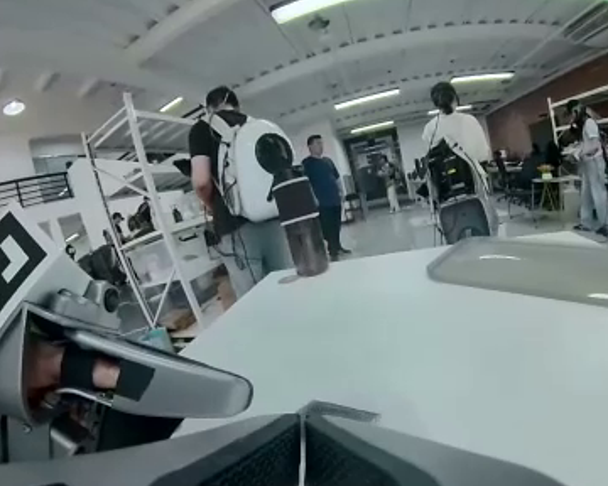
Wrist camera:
- Which one is closer up, the point at 105,301 or the point at 76,179?
- The point at 105,301 is closer.
- Guess how far the point at 166,71 is from the lens. Roughly is fine.
- I'd say 2511 millimeters.
- distance the point at 472,255 and the point at 519,392
Roughly is fine.
- 351 millimeters or so.
- What is the distance between the camera and the point at 245,400? Roughly is fine.
- Depth: 131 millimeters.
- the depth at the point at 210,409? Roughly is fine.
- 120 millimeters.
- How far off is the point at 519,392 from whoever took this picture? Roughly is fine.
- Roughly 154 millimeters from the viewpoint.
- Let me know the depth of the point at 472,255. Roughly is fine.
- The point at 472,255 sits about 455 millimeters away.
